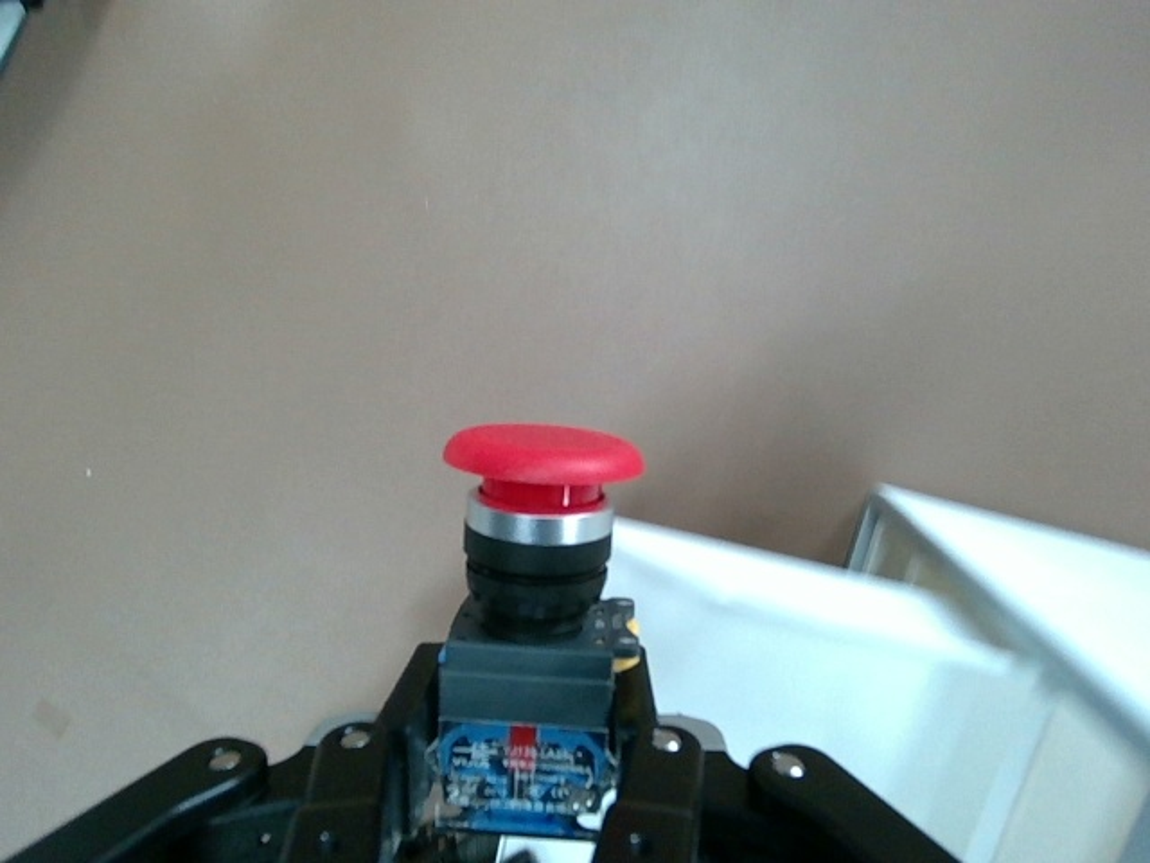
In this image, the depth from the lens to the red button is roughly 0.131 m.
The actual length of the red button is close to 0.036 m.
